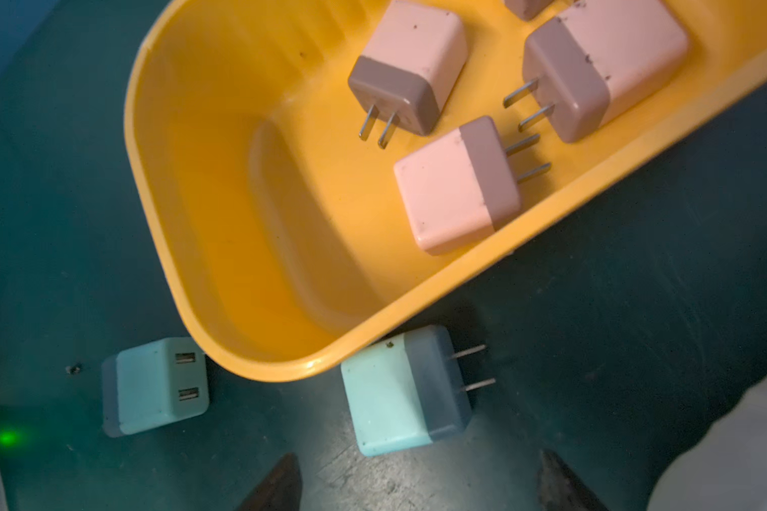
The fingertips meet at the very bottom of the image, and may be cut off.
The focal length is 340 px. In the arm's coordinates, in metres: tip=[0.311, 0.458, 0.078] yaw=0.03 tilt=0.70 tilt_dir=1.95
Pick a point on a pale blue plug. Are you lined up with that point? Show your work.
Pale blue plug: pixel (407, 390)
Spot straight below the gripper: (459, 437)
Gap right in the picture ≈ -0.016 m
Gap up in the picture ≈ 0.021 m
Picture right, in the arm's axes = (cos(yaw), sin(yaw)) = (cos(0.03), sin(0.03)) = (1.000, 0.030)
Picture up, in the arm's axes = (-sin(yaw), cos(yaw)) = (-0.030, 1.000)
Move = gap right * picture right + gap up * picture up = -0.016 * (1.000, 0.030) + 0.021 * (-0.030, 1.000) = (-0.017, 0.021) m
New position = tip + move = (0.311, 0.458) + (-0.017, 0.021) = (0.294, 0.479) m
Length of the move = sqrt((-0.017)^2 + 0.021^2) = 0.027 m
Lined up (within 0.02 m)? 0.027 >= 0.02, so no
